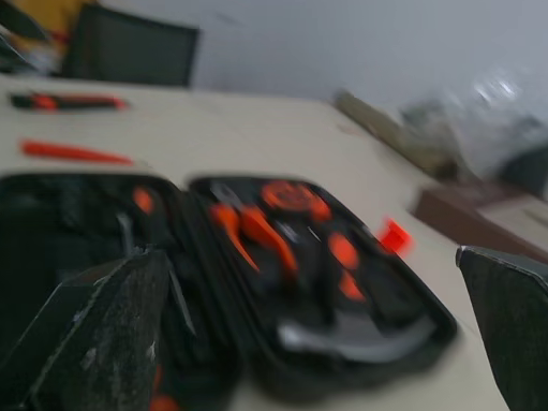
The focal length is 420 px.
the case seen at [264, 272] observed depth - 0.294 m.
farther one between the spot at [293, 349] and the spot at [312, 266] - The spot at [312, 266].
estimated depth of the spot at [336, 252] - 0.320 m.
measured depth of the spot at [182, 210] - 0.340 m.
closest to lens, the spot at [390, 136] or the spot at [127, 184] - The spot at [127, 184].
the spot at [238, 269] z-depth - 0.284 m.
